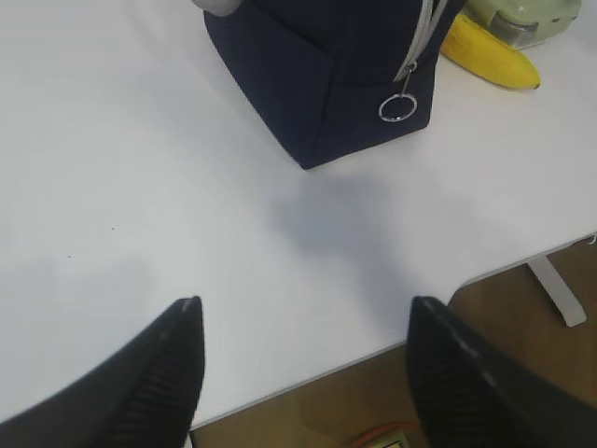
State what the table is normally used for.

It is normally used for putting things on or working at.

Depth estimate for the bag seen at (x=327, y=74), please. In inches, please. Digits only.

12.8

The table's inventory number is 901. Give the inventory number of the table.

901

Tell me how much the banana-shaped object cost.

I can't tell from the photo how much it cost.

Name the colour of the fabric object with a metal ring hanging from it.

Dark navy blue

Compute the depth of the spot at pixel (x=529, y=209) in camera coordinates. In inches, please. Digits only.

16.3

